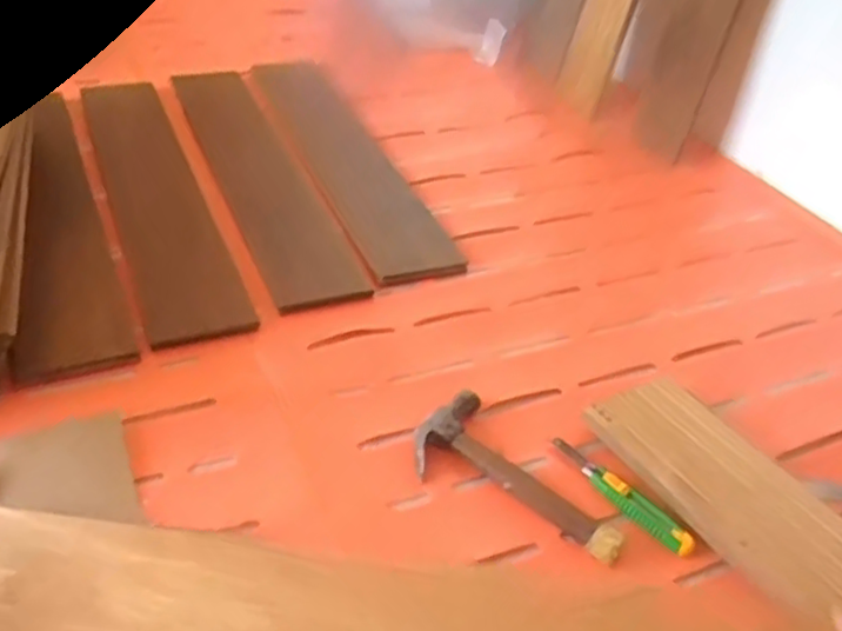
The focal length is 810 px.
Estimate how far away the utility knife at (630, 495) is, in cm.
96.4
